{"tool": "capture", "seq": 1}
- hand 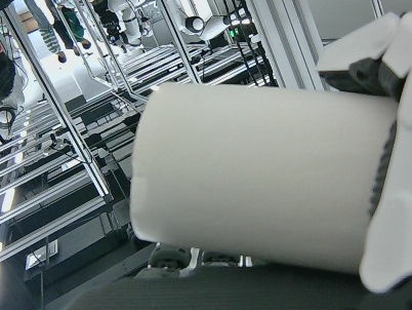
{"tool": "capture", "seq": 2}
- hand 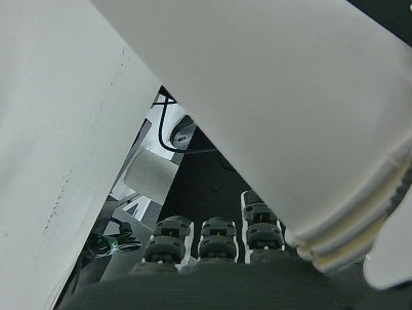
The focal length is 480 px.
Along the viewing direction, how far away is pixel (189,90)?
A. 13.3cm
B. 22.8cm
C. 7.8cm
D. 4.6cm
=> A
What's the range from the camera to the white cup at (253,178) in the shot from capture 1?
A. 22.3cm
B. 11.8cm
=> B
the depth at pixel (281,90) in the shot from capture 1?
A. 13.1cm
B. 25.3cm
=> A
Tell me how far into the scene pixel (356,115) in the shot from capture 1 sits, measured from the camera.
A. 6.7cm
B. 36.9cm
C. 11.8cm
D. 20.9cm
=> C
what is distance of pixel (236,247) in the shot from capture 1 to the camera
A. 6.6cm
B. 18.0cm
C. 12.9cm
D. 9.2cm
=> C
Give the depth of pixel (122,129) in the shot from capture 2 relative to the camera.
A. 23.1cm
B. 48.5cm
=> B
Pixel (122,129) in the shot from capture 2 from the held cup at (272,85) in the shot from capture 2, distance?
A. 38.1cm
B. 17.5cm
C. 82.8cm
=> A
